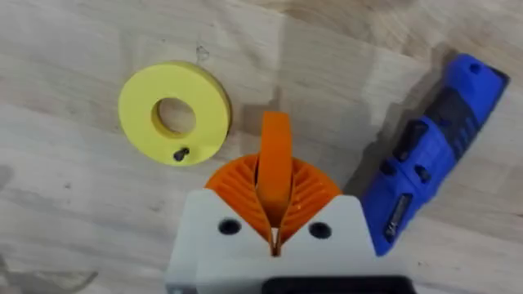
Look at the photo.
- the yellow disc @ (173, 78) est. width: 9.0 cm.
